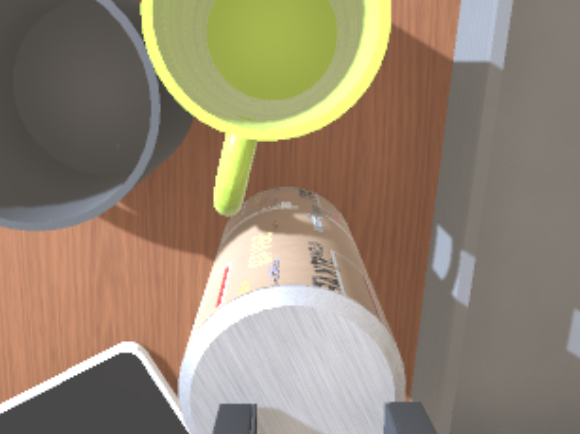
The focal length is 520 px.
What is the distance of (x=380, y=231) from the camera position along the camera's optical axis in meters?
0.27

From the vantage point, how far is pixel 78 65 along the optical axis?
237mm

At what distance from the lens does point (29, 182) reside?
0.706ft

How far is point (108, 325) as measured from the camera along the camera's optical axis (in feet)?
0.92

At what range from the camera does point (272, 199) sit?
237 millimetres

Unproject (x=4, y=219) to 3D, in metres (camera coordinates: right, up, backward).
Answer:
(-0.098, 0.000, -0.180)

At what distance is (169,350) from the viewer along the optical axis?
28.6cm

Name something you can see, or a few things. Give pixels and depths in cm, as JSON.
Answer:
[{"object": "can", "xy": [293, 342], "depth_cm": 14.8}, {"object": "mug", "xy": [265, 17], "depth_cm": 23.2}]

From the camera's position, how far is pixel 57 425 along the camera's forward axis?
0.945ft

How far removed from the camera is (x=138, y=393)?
0.28 meters
